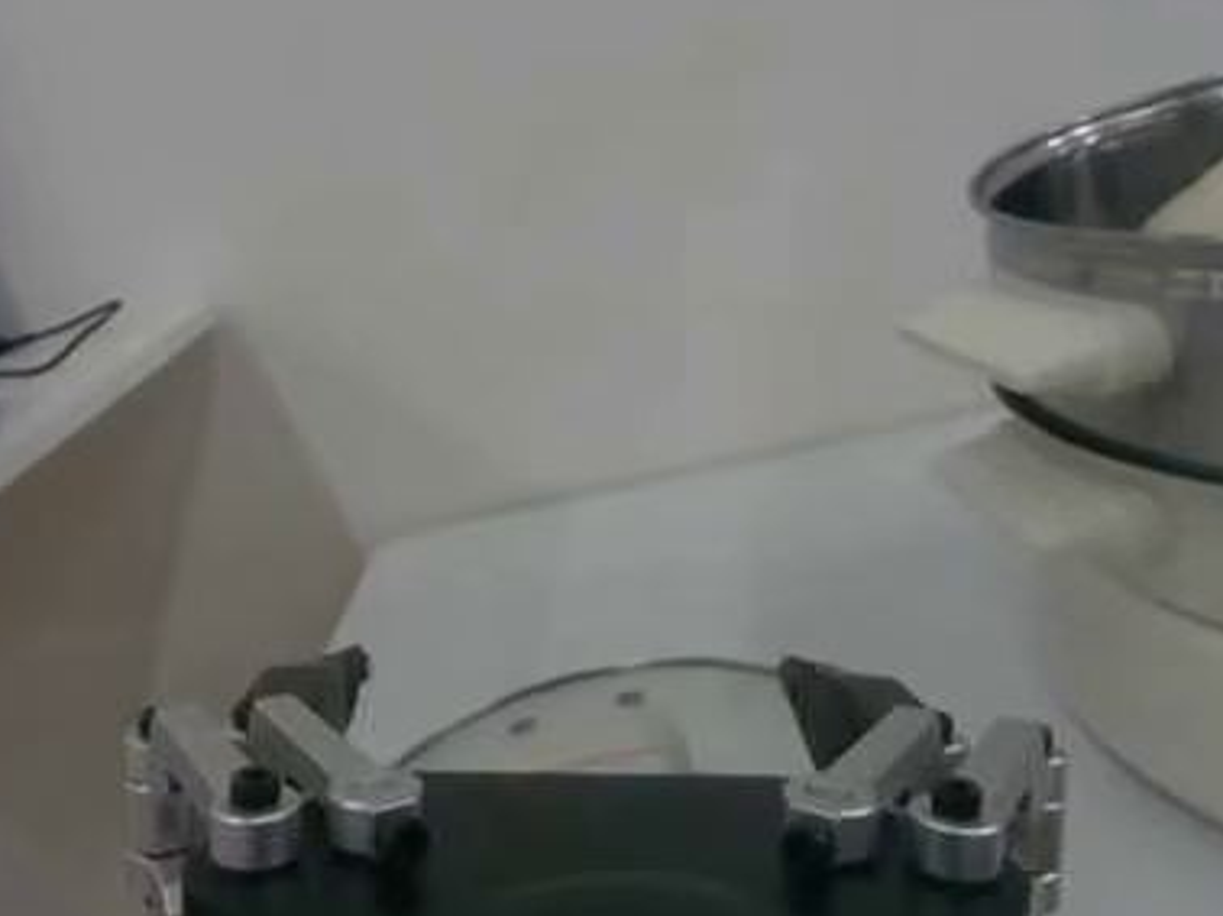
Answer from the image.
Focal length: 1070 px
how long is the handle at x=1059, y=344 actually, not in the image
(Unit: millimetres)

Around 83mm.

